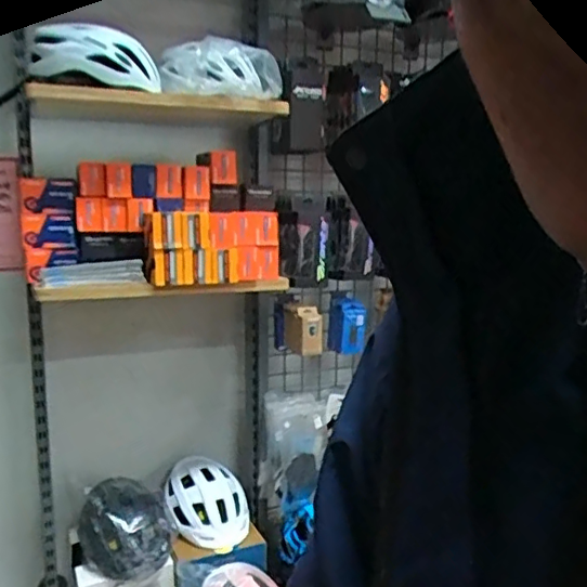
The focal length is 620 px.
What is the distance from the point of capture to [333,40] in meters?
1.446

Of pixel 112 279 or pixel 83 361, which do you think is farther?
pixel 83 361

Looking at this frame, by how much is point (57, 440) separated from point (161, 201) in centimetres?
67.6

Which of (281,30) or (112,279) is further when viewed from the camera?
(281,30)

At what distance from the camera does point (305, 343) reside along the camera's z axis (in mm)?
1478

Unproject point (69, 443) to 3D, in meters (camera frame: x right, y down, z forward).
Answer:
(-0.560, 0.375, 1.547)

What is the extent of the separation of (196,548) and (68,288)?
2.430 feet

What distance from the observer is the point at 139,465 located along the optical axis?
166.3cm

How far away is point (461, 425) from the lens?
254 mm

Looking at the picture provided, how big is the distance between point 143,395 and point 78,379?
0.594ft

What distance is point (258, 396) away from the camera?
1.646 metres

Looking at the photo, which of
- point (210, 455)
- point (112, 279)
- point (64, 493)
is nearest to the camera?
point (112, 279)

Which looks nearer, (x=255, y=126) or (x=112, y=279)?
(x=112, y=279)

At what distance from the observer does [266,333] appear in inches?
64.29

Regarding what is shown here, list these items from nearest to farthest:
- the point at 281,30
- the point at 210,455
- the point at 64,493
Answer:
the point at 281,30
the point at 64,493
the point at 210,455

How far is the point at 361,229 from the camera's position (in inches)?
61.78

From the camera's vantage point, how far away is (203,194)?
133.6cm

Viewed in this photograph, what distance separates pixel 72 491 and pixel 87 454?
100 mm

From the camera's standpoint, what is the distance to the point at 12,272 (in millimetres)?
1521

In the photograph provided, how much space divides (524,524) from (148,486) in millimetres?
1530

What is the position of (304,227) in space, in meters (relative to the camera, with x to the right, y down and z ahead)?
(0.027, -0.153, 1.447)

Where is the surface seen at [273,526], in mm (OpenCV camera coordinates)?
(-53, 619, 1639)

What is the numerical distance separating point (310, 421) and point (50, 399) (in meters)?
0.648
